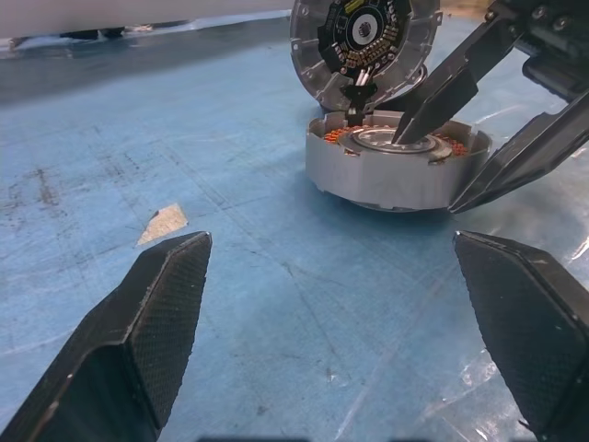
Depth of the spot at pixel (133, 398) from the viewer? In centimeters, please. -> The spot at pixel (133, 398) is at a depth of 6.4 cm.
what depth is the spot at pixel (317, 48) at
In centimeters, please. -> From the lens, the spot at pixel (317, 48) is about 20.4 cm away.
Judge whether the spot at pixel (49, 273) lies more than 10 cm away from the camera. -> yes
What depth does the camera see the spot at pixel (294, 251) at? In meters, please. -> The range from the camera to the spot at pixel (294, 251) is 0.170 m.
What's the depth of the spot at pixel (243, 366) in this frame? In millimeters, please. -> From the lens, the spot at pixel (243, 366) is about 126 mm away.
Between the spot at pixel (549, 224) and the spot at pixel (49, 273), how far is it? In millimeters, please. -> In the real scene, the spot at pixel (49, 273) and the spot at pixel (549, 224) are separated by 242 mm, point to point.
